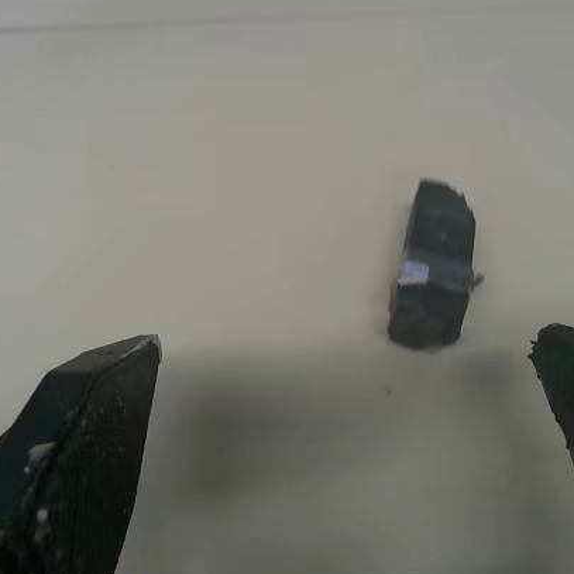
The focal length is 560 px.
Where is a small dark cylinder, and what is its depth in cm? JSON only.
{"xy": [432, 263], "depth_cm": 12.6}
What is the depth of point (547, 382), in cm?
9.6
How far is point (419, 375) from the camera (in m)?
0.13
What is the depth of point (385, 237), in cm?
14.9
